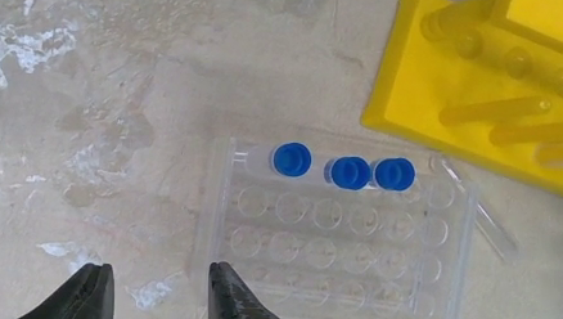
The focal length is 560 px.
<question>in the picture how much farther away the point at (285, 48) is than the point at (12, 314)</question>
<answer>4.6 cm.</answer>
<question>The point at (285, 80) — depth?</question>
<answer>30.1 cm.</answer>
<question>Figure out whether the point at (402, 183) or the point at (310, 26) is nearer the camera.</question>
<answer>The point at (402, 183).</answer>
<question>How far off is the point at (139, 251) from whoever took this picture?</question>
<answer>27.5 cm.</answer>
